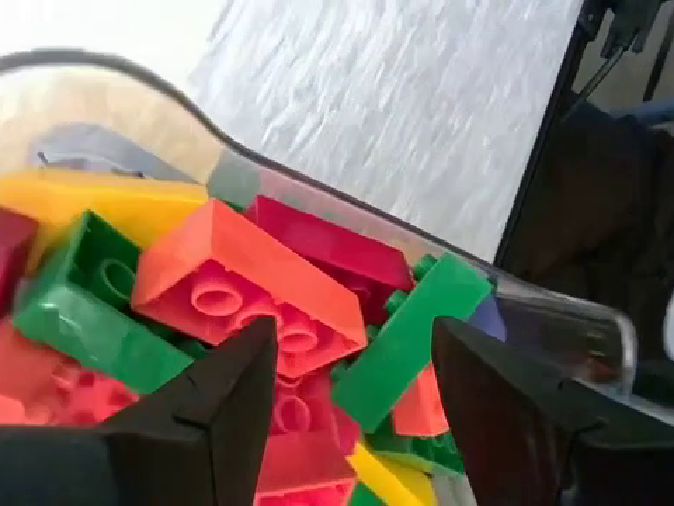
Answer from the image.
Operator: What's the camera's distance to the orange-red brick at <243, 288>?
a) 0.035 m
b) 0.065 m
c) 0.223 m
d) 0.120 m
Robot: d
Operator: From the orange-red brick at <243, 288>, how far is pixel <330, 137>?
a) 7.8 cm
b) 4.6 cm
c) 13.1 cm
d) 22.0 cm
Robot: c
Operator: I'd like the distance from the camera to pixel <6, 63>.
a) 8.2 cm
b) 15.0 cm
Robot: b
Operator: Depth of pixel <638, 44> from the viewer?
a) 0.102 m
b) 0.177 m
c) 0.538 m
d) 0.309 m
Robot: d
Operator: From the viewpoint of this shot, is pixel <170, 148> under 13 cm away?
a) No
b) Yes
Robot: a
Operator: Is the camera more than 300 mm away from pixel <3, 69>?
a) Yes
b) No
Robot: b
